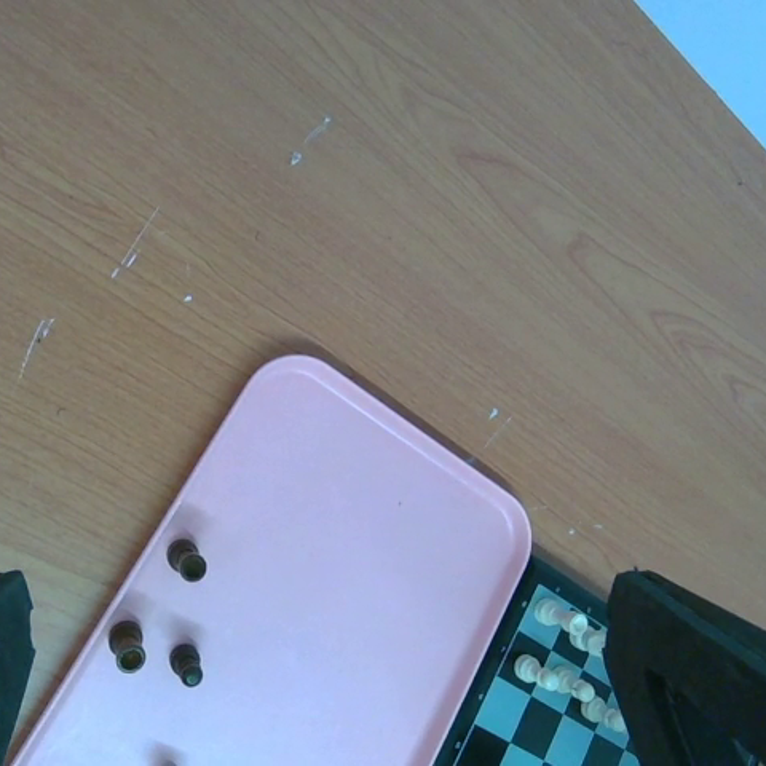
how much further forward from the jaw tips to the pink tray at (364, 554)

225 mm

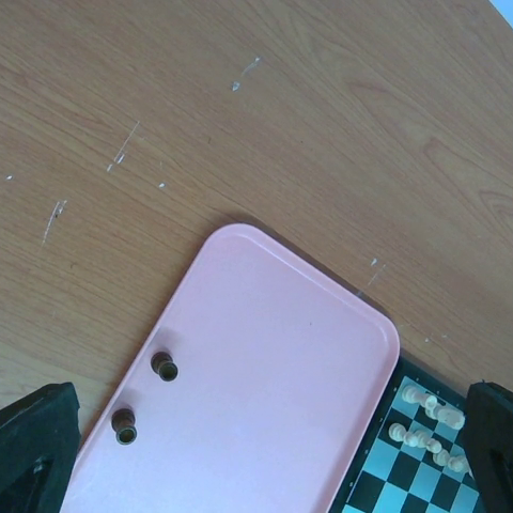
how much further forward from the jaw tips to the pink tray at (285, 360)

224 mm

